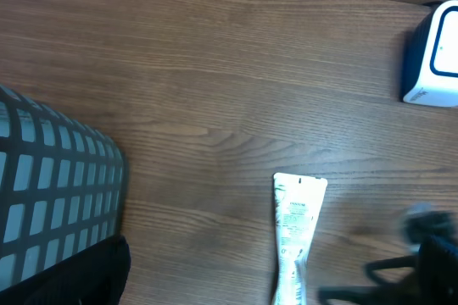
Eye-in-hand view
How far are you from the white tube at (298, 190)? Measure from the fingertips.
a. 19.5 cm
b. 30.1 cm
b.
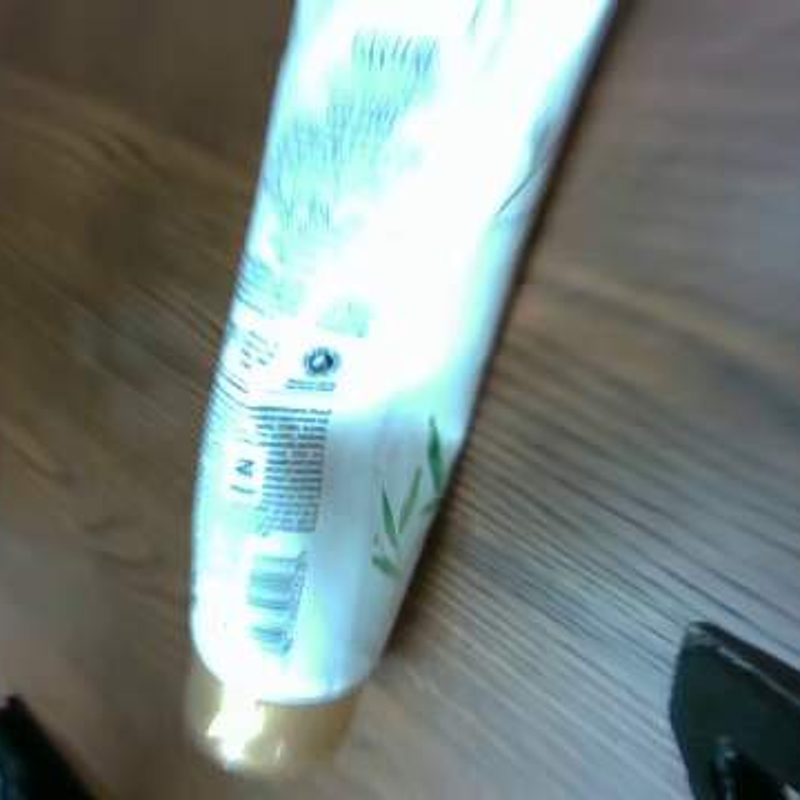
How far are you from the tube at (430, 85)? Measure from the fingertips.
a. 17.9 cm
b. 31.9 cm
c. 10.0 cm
c.
